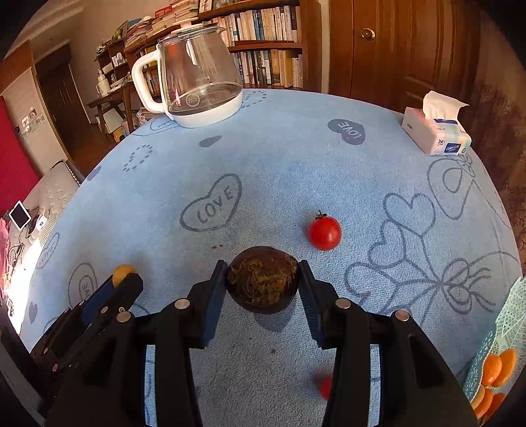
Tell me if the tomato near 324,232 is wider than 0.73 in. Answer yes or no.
yes

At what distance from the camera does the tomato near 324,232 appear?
roughly 15.9 cm

